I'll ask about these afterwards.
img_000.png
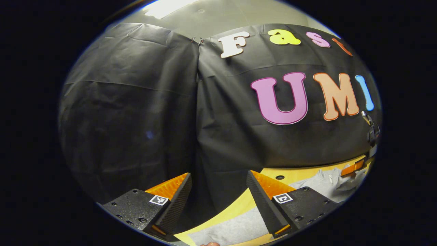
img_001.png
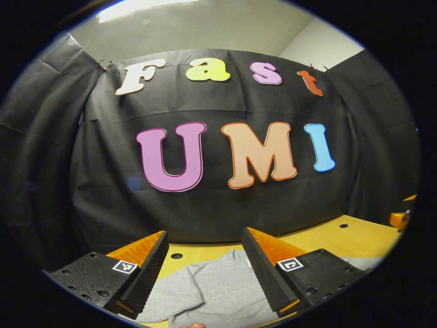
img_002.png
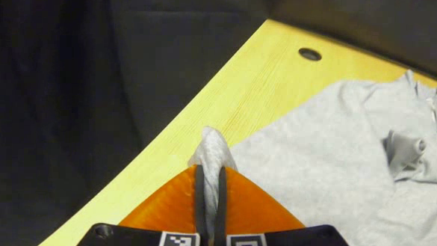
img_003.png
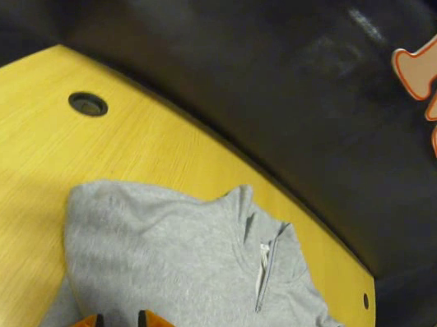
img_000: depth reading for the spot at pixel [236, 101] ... 65.8 cm.
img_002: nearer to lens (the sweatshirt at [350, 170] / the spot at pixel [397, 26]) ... The sweatshirt at [350, 170].
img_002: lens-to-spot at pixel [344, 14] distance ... 45.4 cm.
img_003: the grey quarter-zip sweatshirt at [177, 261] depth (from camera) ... 23.1 cm.
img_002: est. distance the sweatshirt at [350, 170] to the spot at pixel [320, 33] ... 43.1 cm.
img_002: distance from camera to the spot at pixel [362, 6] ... 41.7 cm.
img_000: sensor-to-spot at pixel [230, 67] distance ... 66.0 cm.
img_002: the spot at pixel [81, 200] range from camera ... 67.9 cm.
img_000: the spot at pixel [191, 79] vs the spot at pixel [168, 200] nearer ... The spot at pixel [168, 200].
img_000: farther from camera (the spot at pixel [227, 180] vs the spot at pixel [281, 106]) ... The spot at pixel [227, 180].
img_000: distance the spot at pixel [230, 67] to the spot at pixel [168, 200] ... 80.5 cm.
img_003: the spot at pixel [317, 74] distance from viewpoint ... 32.8 cm.
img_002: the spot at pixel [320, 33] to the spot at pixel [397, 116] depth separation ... 19.7 cm.
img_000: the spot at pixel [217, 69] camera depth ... 69.1 cm.
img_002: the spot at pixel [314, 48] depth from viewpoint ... 49.3 cm.
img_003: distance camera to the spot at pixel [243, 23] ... 28.8 cm.
